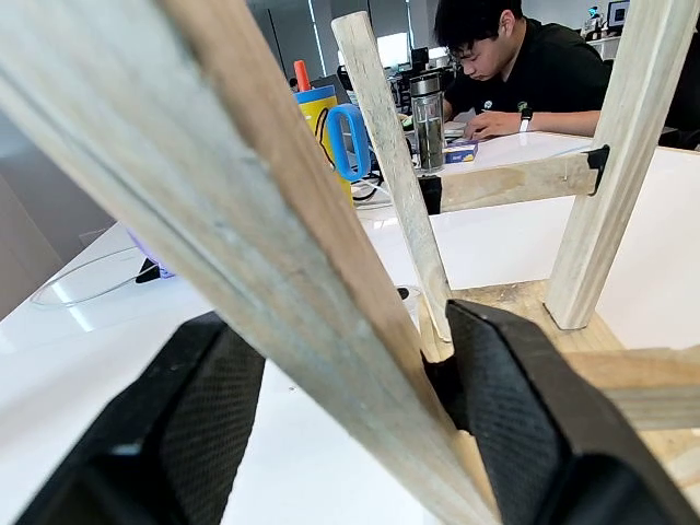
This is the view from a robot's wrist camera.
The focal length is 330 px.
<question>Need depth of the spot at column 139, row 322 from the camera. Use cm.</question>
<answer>39.5 centimeters</answer>
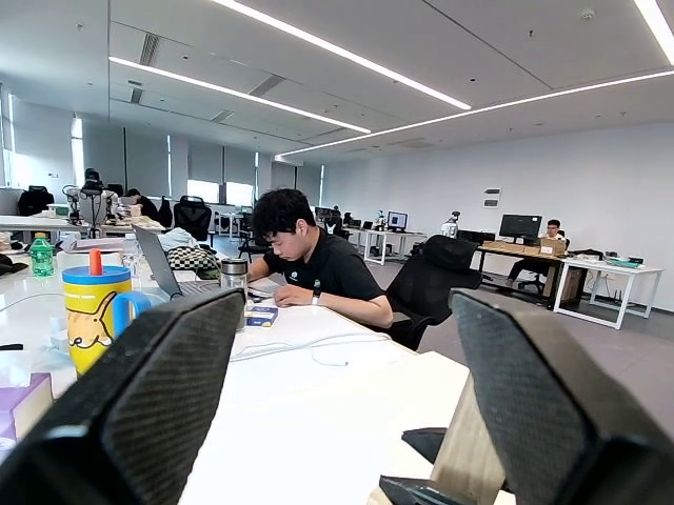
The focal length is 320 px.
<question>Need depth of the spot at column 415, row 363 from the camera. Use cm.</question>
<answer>71.5 centimeters</answer>
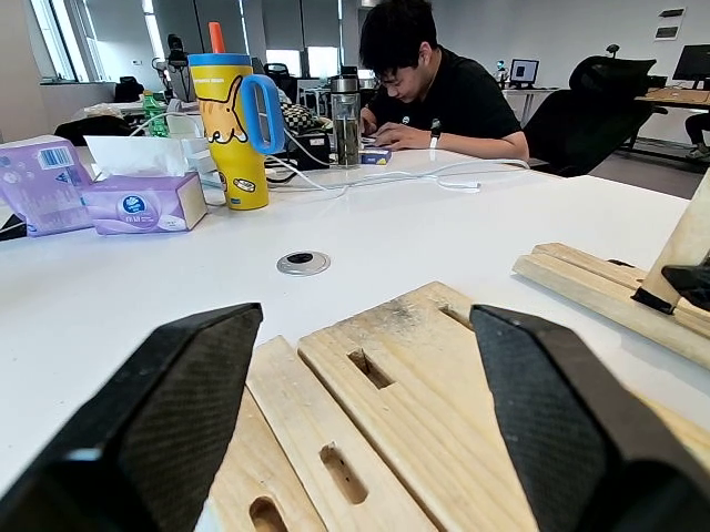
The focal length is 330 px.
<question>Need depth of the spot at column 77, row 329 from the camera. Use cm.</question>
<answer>27.3 centimeters</answer>
